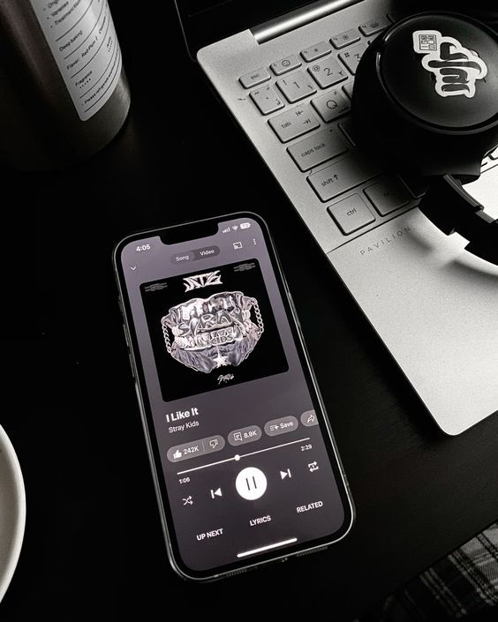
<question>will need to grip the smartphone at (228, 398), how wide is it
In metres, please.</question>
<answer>Roughly 0.076 m.</answer>
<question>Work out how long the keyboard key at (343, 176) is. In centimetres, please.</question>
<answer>It comes to about 3.1 cm.</answer>
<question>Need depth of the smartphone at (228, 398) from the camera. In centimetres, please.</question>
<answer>Close to 40.2 cm.</answer>
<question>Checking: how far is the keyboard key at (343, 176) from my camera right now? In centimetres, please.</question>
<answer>The keyboard key at (343, 176) sits about 43.5 cm away.</answer>
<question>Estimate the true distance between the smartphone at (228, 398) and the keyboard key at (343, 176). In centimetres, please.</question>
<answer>Best guess: 12.0 cm.</answer>
